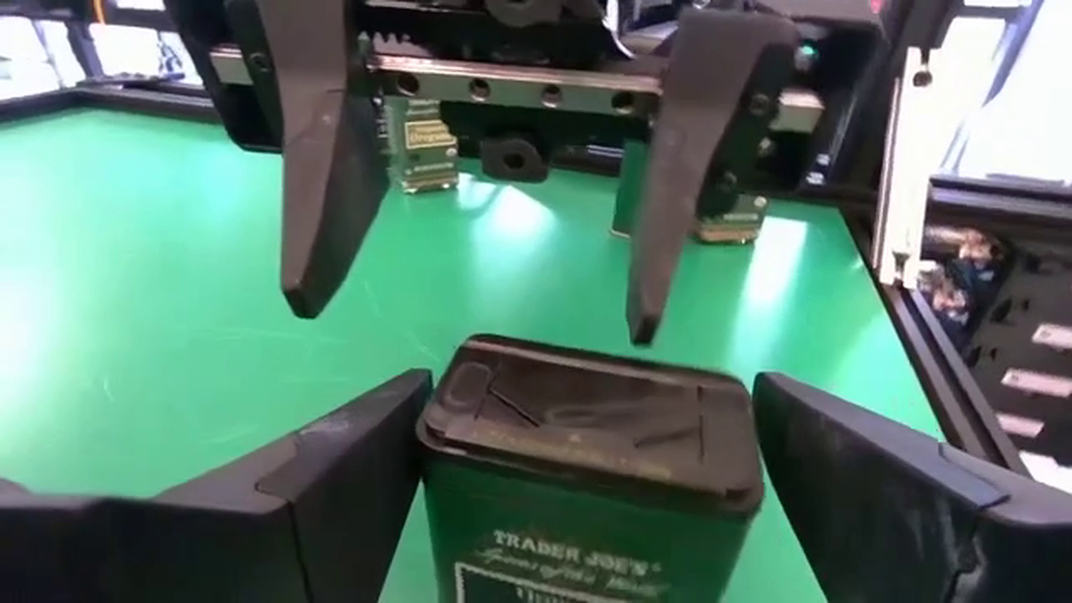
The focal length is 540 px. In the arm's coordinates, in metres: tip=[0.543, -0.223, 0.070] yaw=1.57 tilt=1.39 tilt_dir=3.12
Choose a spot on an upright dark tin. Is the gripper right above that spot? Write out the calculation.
Upright dark tin: pixel (585, 478)
Spot straight below the gripper: below the picture
Error right in the picture: about -0.004 m
Error up in the picture: about -0.028 m, after correcting for the viewing angle (in raw pixels, the point is above the landing spot)
Picture right, in the arm's axes = (cos(yaw), sin(yaw)) = (cos(1.57), sin(1.57)) = (0.001, 1.000)
Picture up, in the arm's axes = (-sin(yaw), cos(yaw)) = (-1.000, 0.001)
Move = error right * picture right + error up * picture up = -0.004 * (0.001, 1.000) + (-0.028) * (-1.000, 0.001) = (0.028, -0.004) m
Target = tip + move = (0.543, -0.223) + (0.028, -0.004) = (0.571, -0.227) m
Length of the move = sqrt(0.028^2 + (-0.004)^2) = 0.028 m
Lined up (within 0.02 m)? 0.028 >= 0.02, so no
